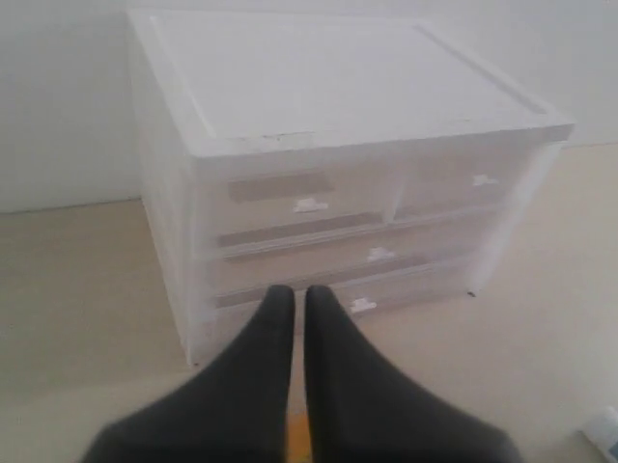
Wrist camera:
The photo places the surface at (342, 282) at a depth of 448 mm.
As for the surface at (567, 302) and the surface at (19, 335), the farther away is the surface at (567, 302).
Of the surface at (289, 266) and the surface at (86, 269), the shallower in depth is the surface at (289, 266).
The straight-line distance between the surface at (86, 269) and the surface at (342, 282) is 278 mm.
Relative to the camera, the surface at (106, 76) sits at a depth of 481 mm.
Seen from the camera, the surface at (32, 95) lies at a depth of 468 mm.
